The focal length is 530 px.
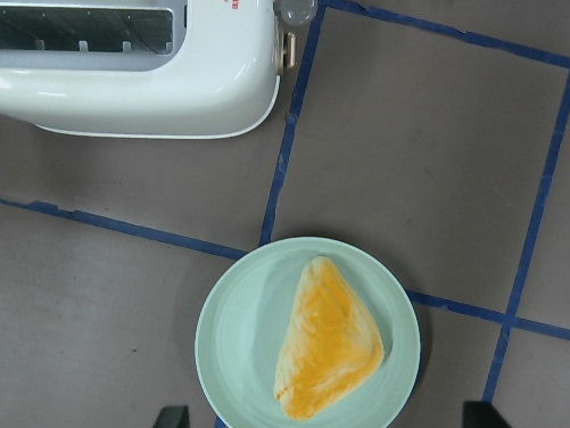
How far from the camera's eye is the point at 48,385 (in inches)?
19.13

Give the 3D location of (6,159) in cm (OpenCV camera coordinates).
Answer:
(-25.1, -4.9, 47.7)

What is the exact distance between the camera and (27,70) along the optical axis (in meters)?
0.32

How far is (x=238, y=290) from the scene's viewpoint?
47.1cm

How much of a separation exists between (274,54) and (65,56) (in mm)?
133

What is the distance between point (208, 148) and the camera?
1.565ft

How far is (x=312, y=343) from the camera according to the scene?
1.440 feet

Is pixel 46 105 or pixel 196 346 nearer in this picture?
pixel 46 105

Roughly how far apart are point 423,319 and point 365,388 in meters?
0.08

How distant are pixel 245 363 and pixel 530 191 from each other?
12.02 inches

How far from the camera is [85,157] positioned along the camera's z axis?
477mm

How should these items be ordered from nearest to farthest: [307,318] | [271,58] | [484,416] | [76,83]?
[484,416]
[76,83]
[271,58]
[307,318]

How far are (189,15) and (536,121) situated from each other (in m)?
0.33

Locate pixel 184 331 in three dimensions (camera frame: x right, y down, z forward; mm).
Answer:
(-93, 109, 484)

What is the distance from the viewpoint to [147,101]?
12.77 inches

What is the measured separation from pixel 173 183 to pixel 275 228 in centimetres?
10.1

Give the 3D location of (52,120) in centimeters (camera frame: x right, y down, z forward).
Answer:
(-17.1, -6.9, 38.9)

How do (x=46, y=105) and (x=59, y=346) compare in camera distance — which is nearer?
(x=46, y=105)

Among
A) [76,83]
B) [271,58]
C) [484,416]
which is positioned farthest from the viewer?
[271,58]

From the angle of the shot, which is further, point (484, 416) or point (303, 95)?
point (303, 95)

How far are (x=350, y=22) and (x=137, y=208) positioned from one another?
0.26 meters

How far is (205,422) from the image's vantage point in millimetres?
488

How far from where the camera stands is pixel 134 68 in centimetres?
31.8
